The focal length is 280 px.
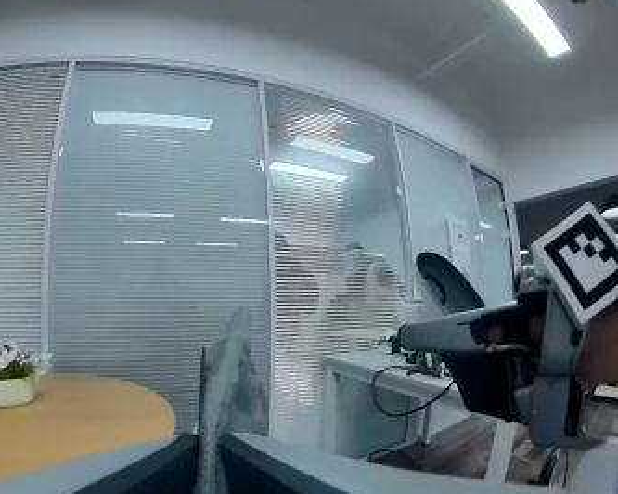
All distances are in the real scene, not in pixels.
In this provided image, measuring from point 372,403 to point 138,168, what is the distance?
1888 mm

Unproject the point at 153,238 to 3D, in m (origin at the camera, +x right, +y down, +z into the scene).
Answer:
(-0.693, -0.058, 1.141)

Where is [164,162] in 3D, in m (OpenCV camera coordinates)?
(-0.674, -0.443, 1.244)

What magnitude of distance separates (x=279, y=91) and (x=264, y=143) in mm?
436

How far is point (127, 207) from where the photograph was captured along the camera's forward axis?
3.612 ft

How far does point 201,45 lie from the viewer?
1512 mm

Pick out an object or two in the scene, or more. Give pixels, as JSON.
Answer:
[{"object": "bag", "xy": [223, 389]}]

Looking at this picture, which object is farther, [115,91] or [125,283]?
[115,91]

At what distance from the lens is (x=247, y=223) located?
4.666 feet

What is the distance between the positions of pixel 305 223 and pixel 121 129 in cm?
109.3

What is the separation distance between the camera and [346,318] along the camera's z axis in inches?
65.26

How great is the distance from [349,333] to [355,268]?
387 millimetres

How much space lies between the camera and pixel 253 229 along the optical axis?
1.433 m

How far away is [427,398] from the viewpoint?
0.950 m

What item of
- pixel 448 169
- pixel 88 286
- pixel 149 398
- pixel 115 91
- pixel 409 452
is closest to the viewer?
pixel 149 398

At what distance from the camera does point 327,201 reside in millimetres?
1745

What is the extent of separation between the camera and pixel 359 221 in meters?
1.856
